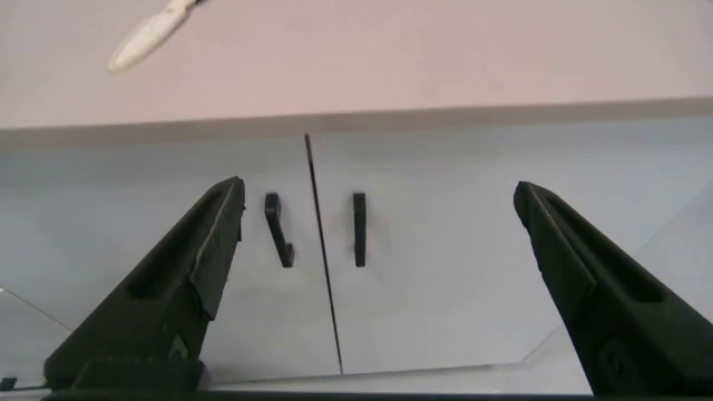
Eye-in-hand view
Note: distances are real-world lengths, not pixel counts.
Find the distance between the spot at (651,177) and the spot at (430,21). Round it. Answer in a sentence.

Measured in 3D, the distance from the spot at (651,177) to the spot at (430,21) is 25 cm.

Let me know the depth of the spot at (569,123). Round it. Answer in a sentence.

Along the camera's viewing axis, the spot at (569,123) is 27 cm out.

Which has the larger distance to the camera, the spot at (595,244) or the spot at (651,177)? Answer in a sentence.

For the spot at (595,244) versus the spot at (651,177), the deeper object is the spot at (651,177).

